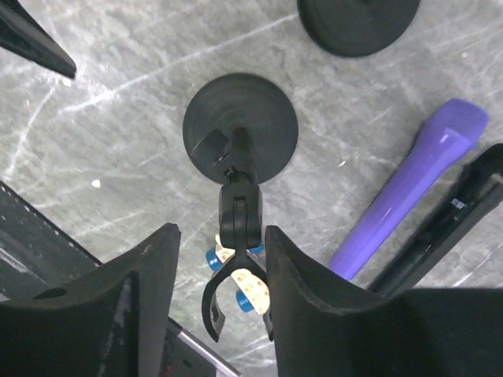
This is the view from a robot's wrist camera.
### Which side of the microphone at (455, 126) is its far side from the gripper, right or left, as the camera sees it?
Right

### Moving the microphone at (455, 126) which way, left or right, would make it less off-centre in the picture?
Left

